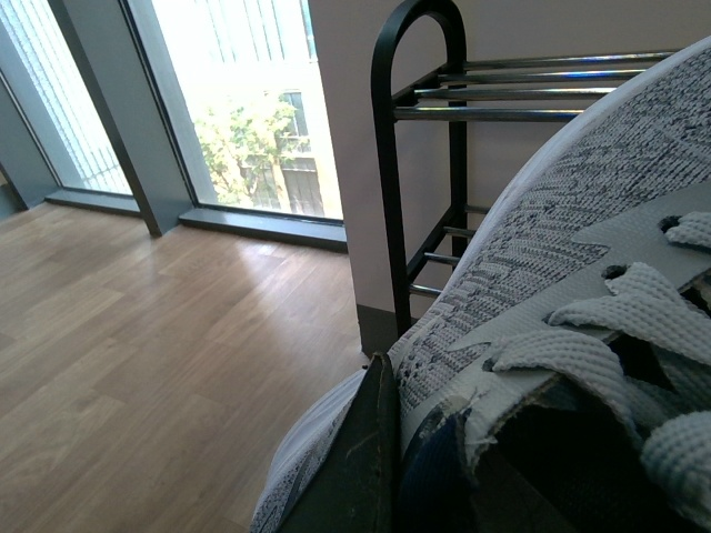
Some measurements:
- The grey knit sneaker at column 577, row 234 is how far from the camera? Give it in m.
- 0.093 meters.
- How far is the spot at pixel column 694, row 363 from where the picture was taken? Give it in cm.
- 6.8 centimeters.
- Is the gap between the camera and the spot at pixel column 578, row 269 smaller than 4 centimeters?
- No.
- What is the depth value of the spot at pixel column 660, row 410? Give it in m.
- 0.071 meters.
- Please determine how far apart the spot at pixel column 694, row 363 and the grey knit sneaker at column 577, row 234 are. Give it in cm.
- 3.4 centimeters.
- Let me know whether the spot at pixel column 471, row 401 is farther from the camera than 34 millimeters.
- Yes.
